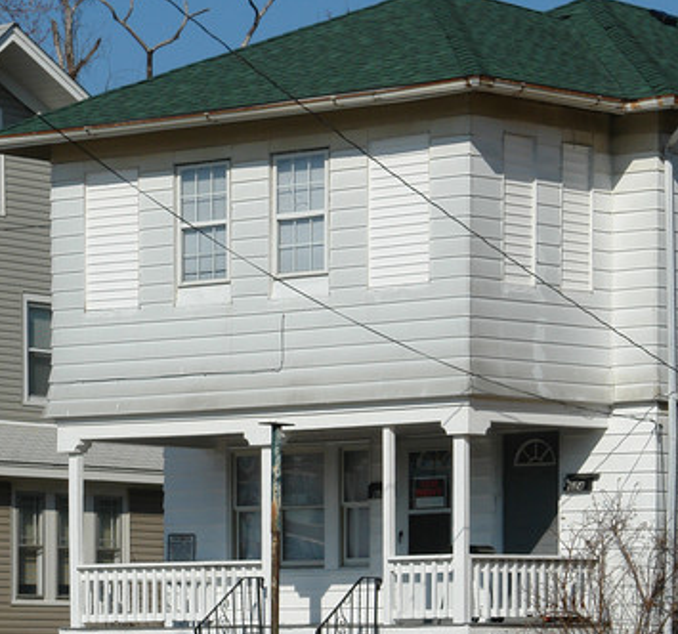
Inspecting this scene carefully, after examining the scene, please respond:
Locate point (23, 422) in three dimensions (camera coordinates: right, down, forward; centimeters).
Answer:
(-491, 165, 3567)

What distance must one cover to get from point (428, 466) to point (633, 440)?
2837 mm

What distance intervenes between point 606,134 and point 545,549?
499 cm

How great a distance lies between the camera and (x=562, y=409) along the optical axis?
2620 cm

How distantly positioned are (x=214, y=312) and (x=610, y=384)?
4.86 metres

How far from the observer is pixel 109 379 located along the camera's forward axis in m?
28.4

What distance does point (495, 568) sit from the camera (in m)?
25.5

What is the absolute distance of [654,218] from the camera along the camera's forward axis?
1052 inches

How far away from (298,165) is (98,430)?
420 cm

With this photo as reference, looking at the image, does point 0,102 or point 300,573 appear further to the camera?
point 0,102

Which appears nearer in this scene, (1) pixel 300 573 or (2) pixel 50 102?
(1) pixel 300 573

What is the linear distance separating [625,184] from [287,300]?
167 inches

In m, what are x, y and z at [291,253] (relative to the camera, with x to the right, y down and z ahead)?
(-0.57, -0.77, 27.28)

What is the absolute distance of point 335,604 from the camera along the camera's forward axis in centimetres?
2791

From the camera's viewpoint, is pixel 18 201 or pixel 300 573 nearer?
pixel 300 573

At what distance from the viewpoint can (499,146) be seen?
2601 centimetres

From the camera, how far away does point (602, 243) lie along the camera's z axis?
2695cm

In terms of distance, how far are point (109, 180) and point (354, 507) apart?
16.8ft

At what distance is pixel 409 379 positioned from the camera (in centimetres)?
2584

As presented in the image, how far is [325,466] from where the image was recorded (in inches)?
1136

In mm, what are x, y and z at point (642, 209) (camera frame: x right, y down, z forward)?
(3587, -1276, 26819)
